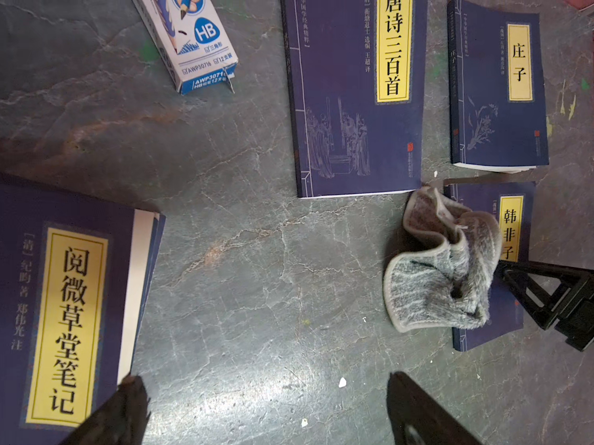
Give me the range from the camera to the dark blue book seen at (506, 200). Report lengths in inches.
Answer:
13.7 inches
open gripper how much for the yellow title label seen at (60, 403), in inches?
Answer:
1.2 inches
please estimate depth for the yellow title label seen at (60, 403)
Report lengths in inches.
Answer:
5.4 inches
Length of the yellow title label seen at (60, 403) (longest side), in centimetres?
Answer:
9.4 centimetres
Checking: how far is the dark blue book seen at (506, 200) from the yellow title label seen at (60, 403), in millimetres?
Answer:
483 millimetres
